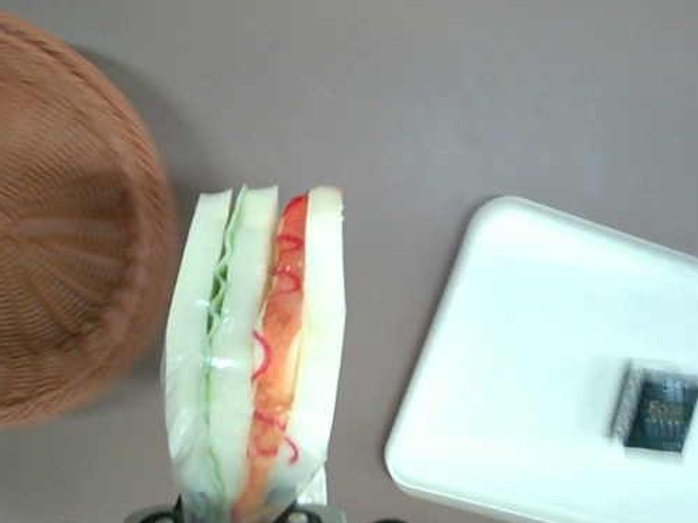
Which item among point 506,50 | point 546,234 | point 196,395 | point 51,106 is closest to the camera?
point 196,395

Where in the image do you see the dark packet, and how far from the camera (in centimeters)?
(657, 406), 49.2 centimeters

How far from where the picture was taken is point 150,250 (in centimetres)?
37.9

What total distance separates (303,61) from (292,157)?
72 mm

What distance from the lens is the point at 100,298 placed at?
415mm

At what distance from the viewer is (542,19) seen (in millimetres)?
430

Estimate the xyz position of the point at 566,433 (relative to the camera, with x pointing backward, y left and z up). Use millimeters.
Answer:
(-496, -192, -153)

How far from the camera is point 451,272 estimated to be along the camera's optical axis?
458 millimetres

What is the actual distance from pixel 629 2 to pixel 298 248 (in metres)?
0.43

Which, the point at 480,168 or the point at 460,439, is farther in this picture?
the point at 460,439

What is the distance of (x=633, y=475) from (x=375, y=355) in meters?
0.27

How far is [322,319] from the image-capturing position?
5.10 inches

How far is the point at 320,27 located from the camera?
0.41 m

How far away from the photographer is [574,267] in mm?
469

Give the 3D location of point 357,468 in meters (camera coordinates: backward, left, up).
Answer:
(-0.481, -0.007, -0.182)

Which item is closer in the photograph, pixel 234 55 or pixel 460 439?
pixel 234 55

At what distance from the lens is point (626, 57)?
1.453 feet

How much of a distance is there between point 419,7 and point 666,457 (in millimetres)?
449
